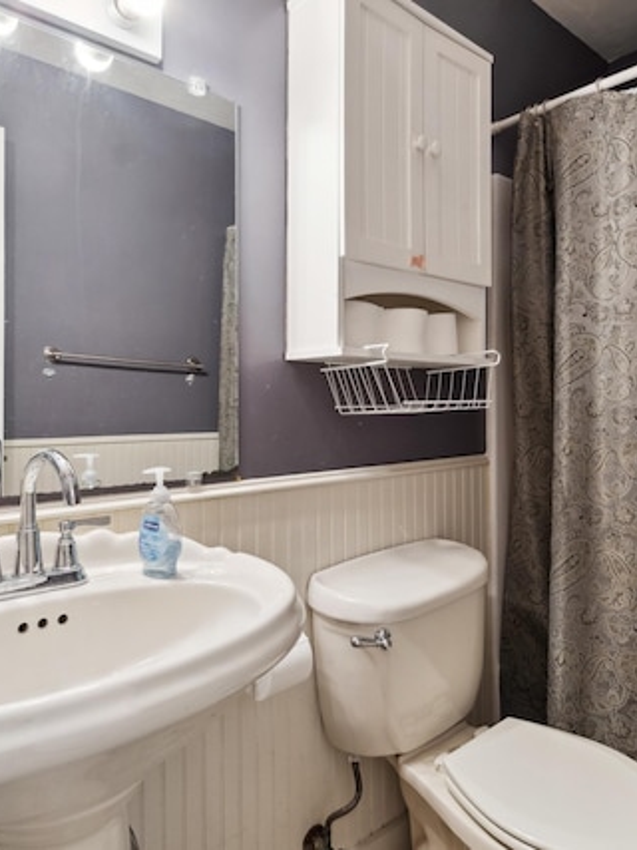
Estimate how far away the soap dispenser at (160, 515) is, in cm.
93.4
